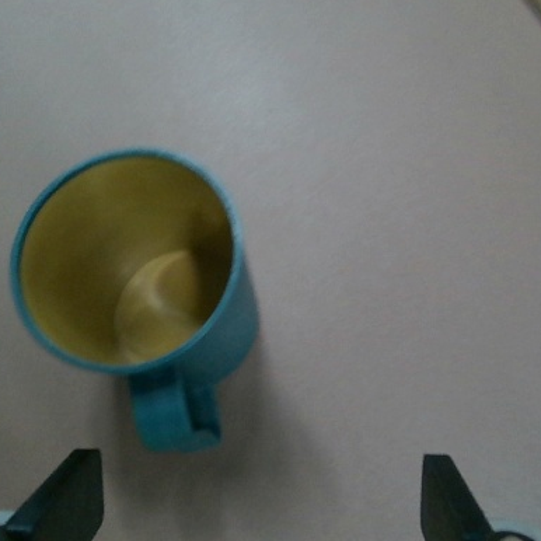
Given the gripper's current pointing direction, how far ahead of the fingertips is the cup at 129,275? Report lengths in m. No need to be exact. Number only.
0.12
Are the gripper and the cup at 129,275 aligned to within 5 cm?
Nope
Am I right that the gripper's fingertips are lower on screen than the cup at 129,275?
Yep
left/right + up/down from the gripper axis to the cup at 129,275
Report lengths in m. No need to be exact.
left: 0.08 and up: 0.05
